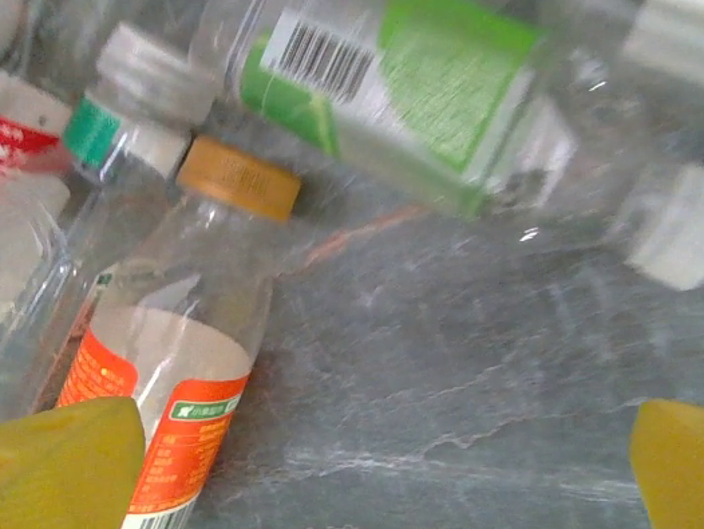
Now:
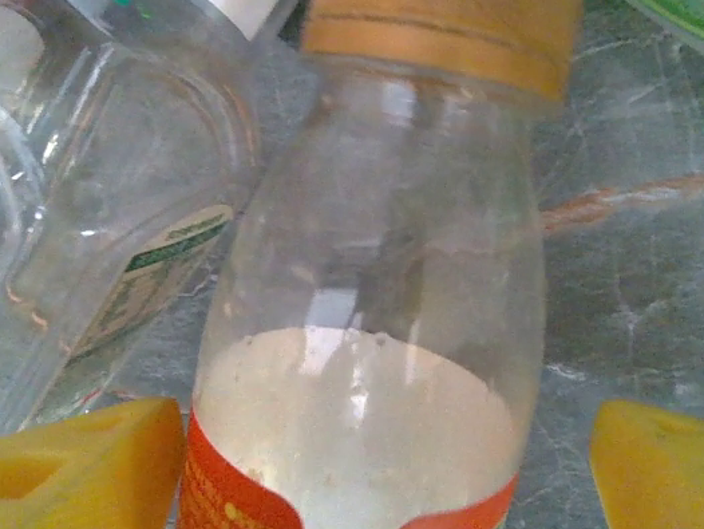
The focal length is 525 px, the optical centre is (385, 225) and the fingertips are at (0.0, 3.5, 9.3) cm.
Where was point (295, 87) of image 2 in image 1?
[176, 199]
